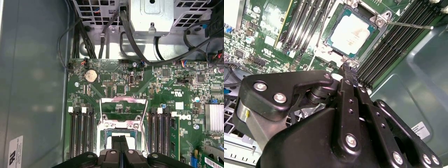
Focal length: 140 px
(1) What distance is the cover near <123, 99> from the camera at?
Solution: Roughly 8.9 inches.
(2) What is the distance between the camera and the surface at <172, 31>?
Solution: Roughly 9.9 inches.
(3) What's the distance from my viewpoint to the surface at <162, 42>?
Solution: The surface at <162, 42> sits about 9.7 inches away.
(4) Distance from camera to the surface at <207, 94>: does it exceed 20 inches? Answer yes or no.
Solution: no
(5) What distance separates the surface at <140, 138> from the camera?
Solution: Its depth is about 8.6 inches.
